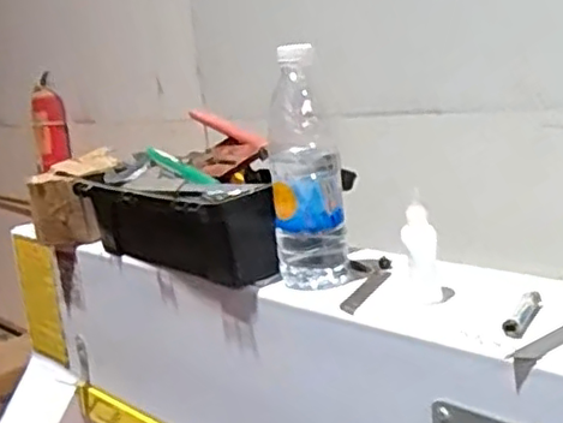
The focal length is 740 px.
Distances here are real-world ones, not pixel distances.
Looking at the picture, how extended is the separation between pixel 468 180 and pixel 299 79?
4.946 ft

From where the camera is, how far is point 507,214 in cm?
199.5

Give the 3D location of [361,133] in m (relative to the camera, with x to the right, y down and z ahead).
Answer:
(0.242, -0.233, 2.186)

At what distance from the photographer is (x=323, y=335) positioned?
61.9 centimetres

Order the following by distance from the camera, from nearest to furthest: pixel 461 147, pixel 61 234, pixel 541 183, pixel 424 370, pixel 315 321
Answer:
1. pixel 424 370
2. pixel 315 321
3. pixel 61 234
4. pixel 541 183
5. pixel 461 147

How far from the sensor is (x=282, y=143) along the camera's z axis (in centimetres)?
67.5

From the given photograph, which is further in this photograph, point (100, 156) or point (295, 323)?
point (100, 156)

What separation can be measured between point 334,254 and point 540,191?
1.37m

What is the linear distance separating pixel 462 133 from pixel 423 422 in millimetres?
1610

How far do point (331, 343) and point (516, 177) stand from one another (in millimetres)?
1477

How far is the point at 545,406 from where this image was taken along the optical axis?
18.58 inches

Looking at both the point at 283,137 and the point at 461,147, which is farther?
the point at 461,147

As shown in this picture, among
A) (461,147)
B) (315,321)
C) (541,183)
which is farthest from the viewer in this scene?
(461,147)

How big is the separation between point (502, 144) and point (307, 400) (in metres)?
1.47

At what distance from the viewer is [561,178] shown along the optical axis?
5.999 feet

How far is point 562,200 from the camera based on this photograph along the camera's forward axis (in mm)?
1853

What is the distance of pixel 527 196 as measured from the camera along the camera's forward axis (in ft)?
6.34

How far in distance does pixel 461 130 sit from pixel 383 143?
9.15 inches

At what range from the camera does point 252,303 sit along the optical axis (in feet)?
2.27

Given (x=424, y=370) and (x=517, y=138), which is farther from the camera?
(x=517, y=138)

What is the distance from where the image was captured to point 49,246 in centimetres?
97.8

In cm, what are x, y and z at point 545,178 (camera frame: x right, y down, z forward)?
(68.0, -8.6, 187.0)

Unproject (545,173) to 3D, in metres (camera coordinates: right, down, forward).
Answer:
(0.679, -0.098, 1.866)
